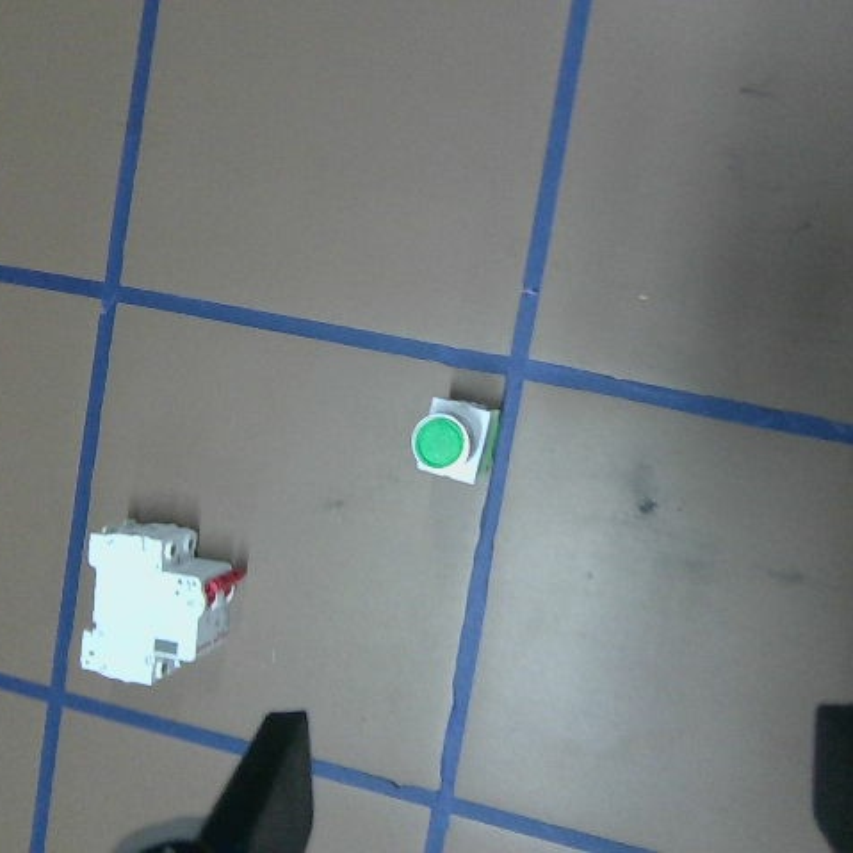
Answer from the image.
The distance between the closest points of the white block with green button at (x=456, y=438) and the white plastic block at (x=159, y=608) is 0.134 meters.
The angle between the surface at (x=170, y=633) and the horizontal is 6°.
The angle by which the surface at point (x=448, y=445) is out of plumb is 84°.
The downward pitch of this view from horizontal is 75°.
